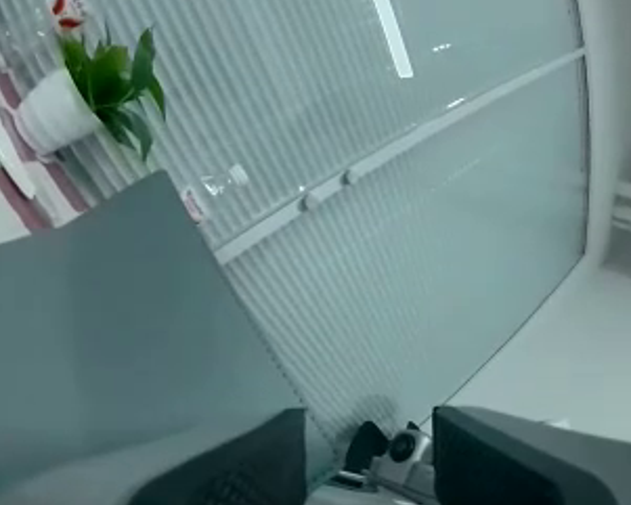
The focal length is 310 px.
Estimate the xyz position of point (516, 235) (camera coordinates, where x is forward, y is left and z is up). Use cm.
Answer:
(104.1, -74.9, 6.7)

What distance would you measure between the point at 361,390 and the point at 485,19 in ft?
3.821

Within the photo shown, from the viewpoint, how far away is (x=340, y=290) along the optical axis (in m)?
0.784

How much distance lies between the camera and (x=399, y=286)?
863 millimetres

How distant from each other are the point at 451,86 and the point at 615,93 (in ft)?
4.086

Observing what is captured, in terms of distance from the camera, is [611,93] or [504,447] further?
[611,93]

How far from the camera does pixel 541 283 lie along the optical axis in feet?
4.117

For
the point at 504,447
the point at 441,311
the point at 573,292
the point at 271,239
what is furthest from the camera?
the point at 573,292

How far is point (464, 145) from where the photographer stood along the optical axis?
79.0 centimetres

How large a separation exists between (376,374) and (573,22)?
1.509 meters

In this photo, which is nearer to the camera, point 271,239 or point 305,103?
point 305,103

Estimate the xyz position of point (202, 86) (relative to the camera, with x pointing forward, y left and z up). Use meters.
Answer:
(0.518, 0.203, 0.287)

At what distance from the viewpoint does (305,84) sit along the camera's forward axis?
0.584 meters

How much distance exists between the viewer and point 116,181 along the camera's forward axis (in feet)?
1.679

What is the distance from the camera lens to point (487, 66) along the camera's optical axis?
73.2cm

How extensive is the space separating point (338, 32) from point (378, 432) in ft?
3.706

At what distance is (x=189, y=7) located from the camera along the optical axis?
459mm

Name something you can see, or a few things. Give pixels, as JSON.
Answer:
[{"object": "grey cover", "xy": [97, 336]}]
